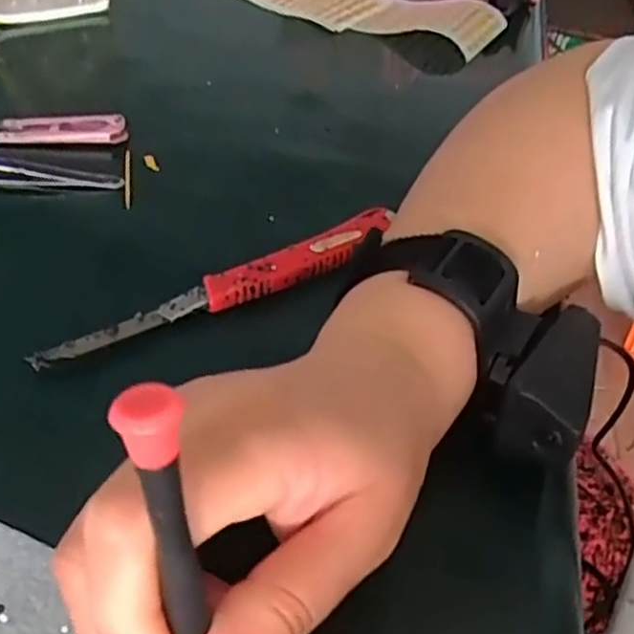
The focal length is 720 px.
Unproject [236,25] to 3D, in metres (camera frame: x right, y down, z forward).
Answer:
(-0.060, -0.218, 0.555)

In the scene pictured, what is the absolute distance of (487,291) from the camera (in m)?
0.260

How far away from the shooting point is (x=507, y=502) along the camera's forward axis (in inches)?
10.62

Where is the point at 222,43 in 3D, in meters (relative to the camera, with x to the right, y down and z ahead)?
(-0.066, -0.192, 0.522)

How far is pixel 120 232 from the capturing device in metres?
0.388

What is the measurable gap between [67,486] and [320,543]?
24.8cm

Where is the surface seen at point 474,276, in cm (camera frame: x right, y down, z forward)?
(5.7, -1.4, 26.1)

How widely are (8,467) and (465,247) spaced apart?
26.9 centimetres

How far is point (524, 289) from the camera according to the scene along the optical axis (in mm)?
287

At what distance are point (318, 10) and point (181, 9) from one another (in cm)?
10.5

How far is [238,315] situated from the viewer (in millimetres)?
328

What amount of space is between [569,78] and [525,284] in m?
0.103

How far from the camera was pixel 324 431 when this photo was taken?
0.184 m

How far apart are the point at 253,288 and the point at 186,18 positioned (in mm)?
310

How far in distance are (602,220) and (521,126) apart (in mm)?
52

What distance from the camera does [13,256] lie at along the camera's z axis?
38.2 centimetres

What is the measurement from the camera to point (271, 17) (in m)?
0.559

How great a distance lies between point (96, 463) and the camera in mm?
391
